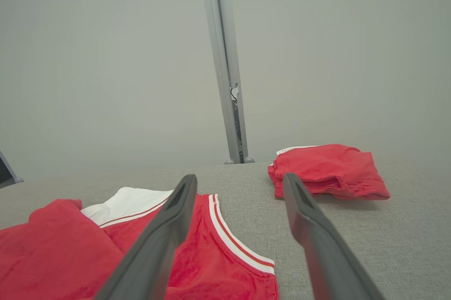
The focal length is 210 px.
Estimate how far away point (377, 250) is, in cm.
23.4
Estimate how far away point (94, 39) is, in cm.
66.0
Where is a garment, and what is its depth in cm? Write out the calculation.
Position in the image: (336, 170)
Edge pixels: (268, 172), (377, 172)
Apparent size = 377 - 268 = 109 px
Actual size ≈ 15.7 cm
Distance = focal length * actual size / apparent size = 210 * 15.7 / 109 = 30.2 cm
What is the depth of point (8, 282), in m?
0.23
